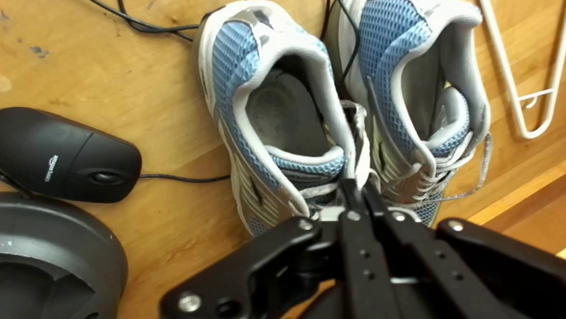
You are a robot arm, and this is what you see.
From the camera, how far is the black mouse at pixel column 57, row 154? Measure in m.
I'd say 0.25 meters.
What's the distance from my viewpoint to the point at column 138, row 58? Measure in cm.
Around 26 centimeters.
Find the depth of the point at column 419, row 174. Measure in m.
That's 0.26 meters.
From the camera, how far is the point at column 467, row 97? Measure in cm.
About 25 centimeters from the camera.
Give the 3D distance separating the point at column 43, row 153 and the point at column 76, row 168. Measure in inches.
That's roughly 1 inch.
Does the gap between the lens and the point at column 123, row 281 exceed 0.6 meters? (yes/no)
no
